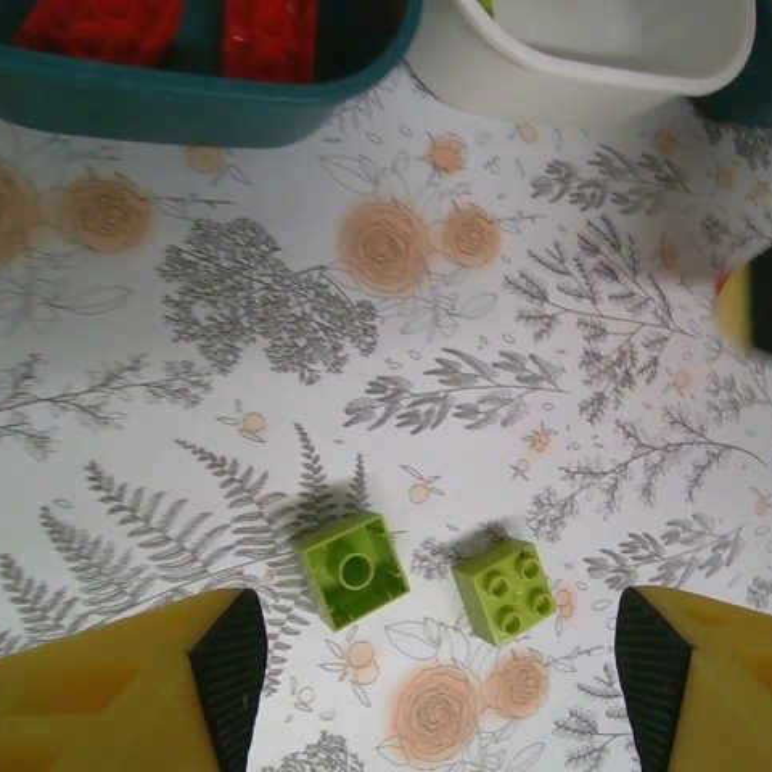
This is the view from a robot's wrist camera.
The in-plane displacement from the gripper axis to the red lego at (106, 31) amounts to 10.7 cm left and 8.8 cm up.
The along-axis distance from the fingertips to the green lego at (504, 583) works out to 12.2 cm.
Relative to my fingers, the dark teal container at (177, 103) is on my left.
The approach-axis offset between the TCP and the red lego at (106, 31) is 16.2 cm.
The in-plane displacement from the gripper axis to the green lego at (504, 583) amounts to 2.8 cm right and 10.8 cm down.
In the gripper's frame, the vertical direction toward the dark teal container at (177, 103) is up.
